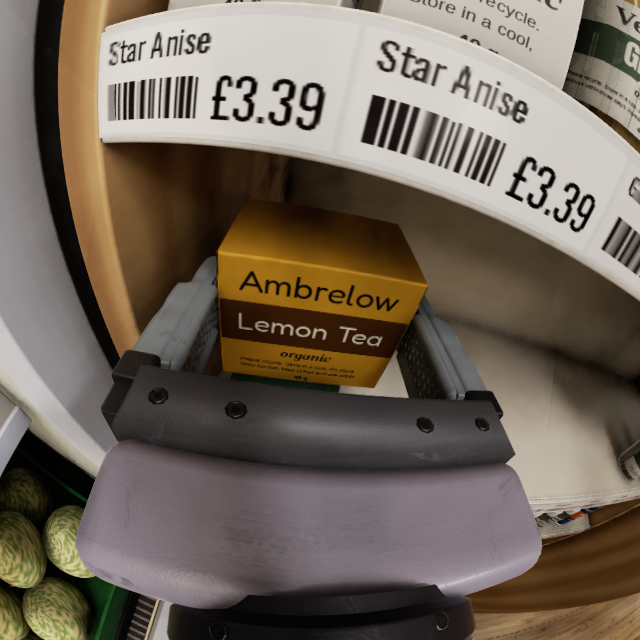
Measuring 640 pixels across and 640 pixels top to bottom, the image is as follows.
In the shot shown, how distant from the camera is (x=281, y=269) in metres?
0.112

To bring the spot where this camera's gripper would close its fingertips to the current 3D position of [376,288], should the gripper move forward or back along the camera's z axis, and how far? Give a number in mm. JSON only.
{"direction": "back", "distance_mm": 34}

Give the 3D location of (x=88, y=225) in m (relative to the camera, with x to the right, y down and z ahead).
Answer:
(-0.080, -0.033, 0.078)

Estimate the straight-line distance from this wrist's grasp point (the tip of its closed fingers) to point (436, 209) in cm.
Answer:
20.3

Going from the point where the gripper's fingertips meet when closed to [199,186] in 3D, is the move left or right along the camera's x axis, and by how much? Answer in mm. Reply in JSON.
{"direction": "left", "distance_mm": 55}

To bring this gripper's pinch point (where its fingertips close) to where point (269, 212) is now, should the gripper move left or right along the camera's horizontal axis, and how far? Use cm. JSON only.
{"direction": "left", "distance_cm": 2.2}

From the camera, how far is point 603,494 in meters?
0.188

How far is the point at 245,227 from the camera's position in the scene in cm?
12.4

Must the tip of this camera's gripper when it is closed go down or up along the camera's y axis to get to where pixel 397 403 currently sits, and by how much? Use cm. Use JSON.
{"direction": "down", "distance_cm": 3.3}

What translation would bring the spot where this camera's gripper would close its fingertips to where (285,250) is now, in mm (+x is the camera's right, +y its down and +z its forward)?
(-10, -14, -38)

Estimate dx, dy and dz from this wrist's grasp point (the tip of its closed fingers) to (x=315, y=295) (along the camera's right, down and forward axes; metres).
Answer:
(0.001, 0.003, -0.032)

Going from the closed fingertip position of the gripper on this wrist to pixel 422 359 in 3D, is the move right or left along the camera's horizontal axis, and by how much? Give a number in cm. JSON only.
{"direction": "right", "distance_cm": 4.6}

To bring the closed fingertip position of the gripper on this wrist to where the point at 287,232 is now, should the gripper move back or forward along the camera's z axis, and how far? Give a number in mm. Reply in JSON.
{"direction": "back", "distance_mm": 26}

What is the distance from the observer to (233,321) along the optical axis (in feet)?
0.429

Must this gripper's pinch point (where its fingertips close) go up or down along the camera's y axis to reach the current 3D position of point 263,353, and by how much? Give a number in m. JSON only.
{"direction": "down", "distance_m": 0.030}

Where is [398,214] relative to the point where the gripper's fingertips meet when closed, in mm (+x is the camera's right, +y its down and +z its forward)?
(85, -97, 139)

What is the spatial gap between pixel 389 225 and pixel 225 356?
11.2 cm

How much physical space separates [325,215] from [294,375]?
8.6cm

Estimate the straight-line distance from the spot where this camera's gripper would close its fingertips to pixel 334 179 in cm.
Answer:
18.2

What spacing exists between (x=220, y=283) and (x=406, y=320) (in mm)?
82
